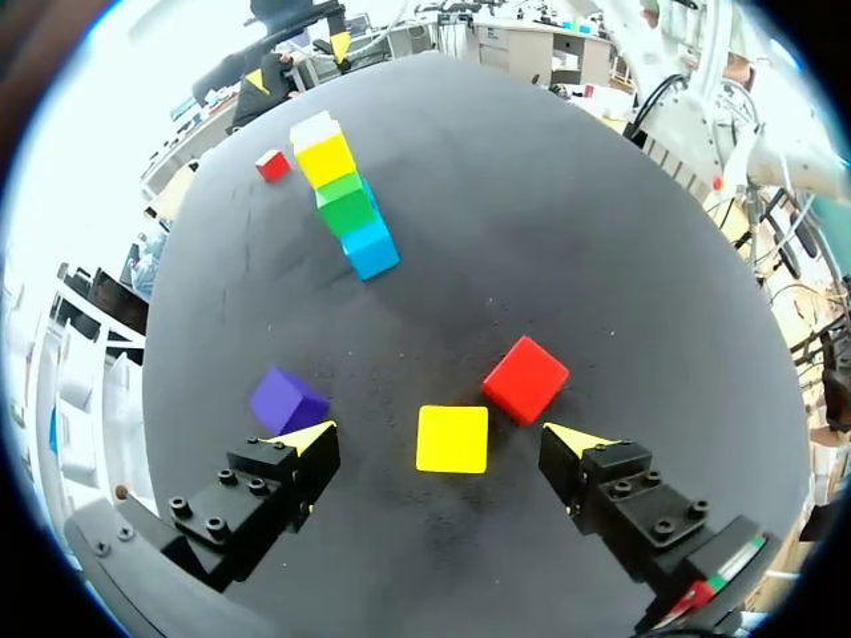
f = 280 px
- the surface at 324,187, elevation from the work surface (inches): 2.4
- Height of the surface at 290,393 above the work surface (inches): 1.1
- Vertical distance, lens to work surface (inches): 6.2
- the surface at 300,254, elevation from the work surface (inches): 0.0
